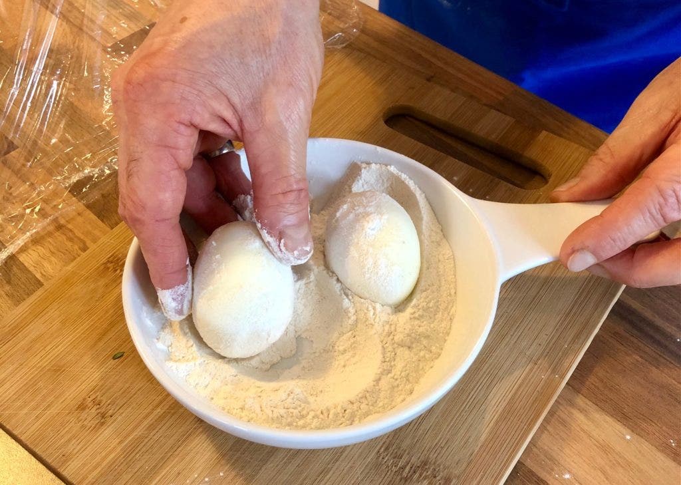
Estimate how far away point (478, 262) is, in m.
0.25
